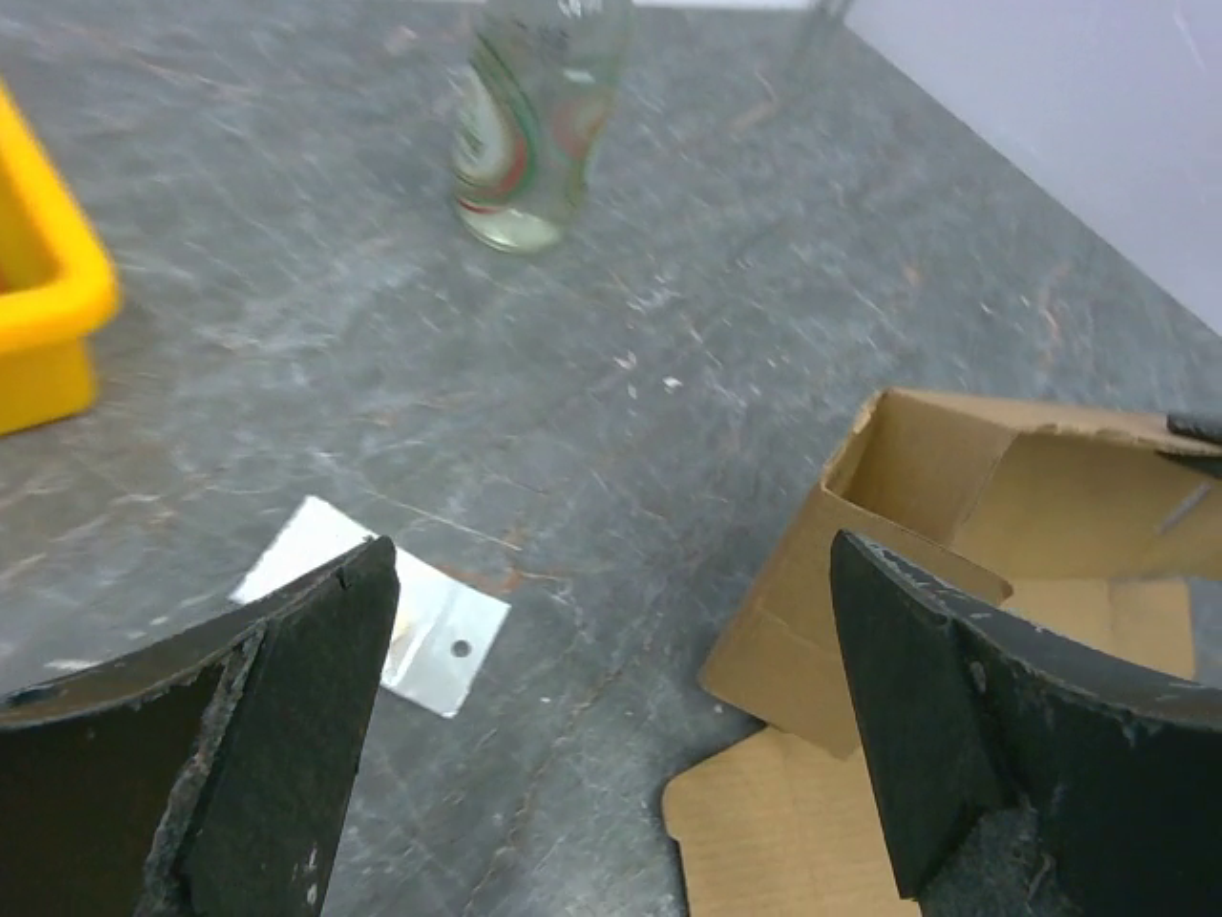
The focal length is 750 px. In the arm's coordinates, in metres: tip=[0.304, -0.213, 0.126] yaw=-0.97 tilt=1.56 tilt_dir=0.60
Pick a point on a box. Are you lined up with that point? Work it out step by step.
Box: at (1054, 511)
Where the gripper would land if it went straight down: (509, 749)
Gap right in the image ≈ 0.185 m
Gap up in the image ≈ 0.081 m
Image right, in the arm's axes = (cos(yaw), sin(yaw)) = (cos(-0.97), sin(-0.97)) = (0.565, -0.825)
Image up, in the arm's axes = (-sin(yaw), cos(yaw)) = (0.825, 0.565)
Move = gap right · image right + gap up · image up = 0.185 · (0.565, -0.825) + 0.081 · (0.825, 0.565) = (0.171, -0.107) m
Goal = tip + move = (0.304, -0.213) + (0.171, -0.107) = (0.475, -0.320) m
Distance to move = √(0.171² + (-0.107)²) = 0.202 m
Lined up (within 0.02 m)? 0.202 ≥ 0.02, so no
